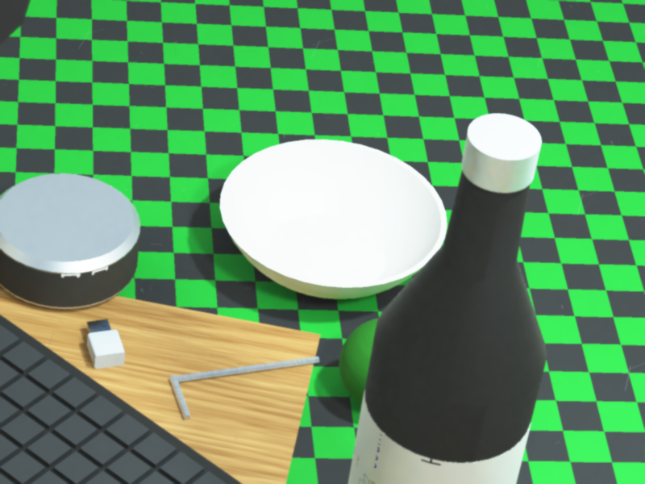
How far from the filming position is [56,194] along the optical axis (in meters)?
1.217

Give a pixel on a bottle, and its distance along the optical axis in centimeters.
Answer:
(460, 335), 90.1 centimeters

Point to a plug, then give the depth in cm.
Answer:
[104, 344], 116.5 cm

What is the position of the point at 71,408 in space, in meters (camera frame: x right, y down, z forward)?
(-0.131, 0.087, 1.120)

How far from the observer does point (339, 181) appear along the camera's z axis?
4.212 feet

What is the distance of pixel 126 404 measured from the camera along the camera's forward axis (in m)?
1.127

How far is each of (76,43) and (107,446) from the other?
0.375m

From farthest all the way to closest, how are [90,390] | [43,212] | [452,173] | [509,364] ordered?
[452,173]
[43,212]
[90,390]
[509,364]

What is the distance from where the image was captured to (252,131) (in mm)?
1339

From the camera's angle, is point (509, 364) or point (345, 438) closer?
point (509, 364)

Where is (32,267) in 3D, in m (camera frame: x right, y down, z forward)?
(-0.159, 0.014, 1.175)

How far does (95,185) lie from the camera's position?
122.7 centimetres

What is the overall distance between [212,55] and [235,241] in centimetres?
22.9

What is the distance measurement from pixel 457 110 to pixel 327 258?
0.595 ft

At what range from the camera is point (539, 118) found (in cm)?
138.4

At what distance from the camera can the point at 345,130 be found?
1.351 meters

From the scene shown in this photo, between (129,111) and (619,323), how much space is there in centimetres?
33.5

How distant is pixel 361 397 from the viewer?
1.143m

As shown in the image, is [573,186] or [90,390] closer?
[90,390]
